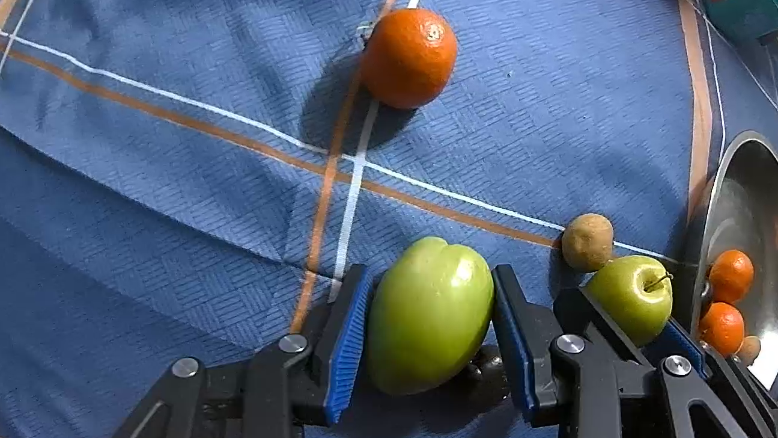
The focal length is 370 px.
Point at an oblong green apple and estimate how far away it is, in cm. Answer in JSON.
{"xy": [428, 323], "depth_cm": 9.6}
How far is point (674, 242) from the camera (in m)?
0.177
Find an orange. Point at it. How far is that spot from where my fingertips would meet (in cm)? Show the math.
Where the fingertips would meet: at (425, 272), depth: about 13.1 cm
Orange: at (409, 56), depth: about 11.3 cm
Ahead = object depth - fingertip depth = 11.3 - 13.1 = -1.8 cm
Right of the fingertips: about -0.5 cm
Down from the fingertips: about -7.3 cm
Distance = sqrt(ahead^2 + right^2 + down^2) = sqrt((-1.8)^2 + (-0.5)^2 + (-7.3)^2) = 7.5 cm
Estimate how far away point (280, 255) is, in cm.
11.7
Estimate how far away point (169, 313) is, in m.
0.101
